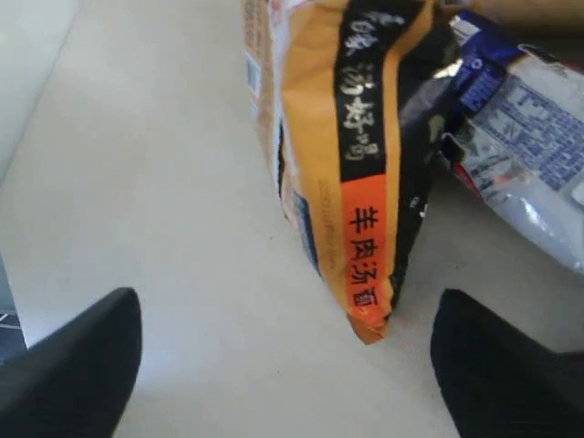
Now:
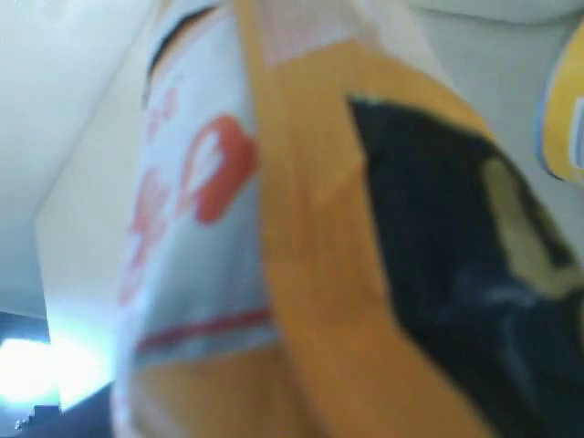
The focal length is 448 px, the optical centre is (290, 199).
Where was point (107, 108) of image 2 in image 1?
[52, 87]
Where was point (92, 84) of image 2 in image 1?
[35, 66]
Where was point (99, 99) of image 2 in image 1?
[44, 81]
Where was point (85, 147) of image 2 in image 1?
[35, 127]
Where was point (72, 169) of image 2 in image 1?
[25, 150]
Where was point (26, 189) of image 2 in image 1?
out of view
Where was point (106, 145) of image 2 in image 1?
[55, 120]
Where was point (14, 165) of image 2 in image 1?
out of view
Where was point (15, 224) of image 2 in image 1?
out of view
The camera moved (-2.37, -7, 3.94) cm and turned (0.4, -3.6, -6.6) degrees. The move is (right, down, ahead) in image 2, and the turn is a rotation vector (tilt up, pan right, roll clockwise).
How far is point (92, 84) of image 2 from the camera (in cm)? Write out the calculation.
In image 1: (35, 66)
Lens distortion: small
Corrected for the turn = (35, 66) rotated by (-0.4, 3.6, 6.6) degrees = (87, 48)
Shift in y = 48 - 84 = -36 px
Pixels from centre = 48 - 199 = -151 px
Depth = (focal length * move down - pixels from centre * move ahead) / shift = (448 * (-7) - (-151) * 3.94) / (-36) = (-3136 - (-594.94)) / (-36) = -2541.06 / (-36) = 70.6 cm
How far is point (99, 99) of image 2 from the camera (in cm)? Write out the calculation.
In image 1: (44, 81)
Lens distortion: small
Corrected for the turn = (44, 81) rotated by (-0.4, 3.6, 6.6) degrees = (94, 63)
Shift in y = 63 - 99 = -36 px
Pixels from centre = 63 - 199 = -136 px
Depth = (focal length * move down - pixels from centre * move ahead) / shift = (448 * (-7) - (-136) * 3.94) / (-36) = (-3136 - (-535.84)) / (-36) = -2600.16 / (-36) = 72.2 cm
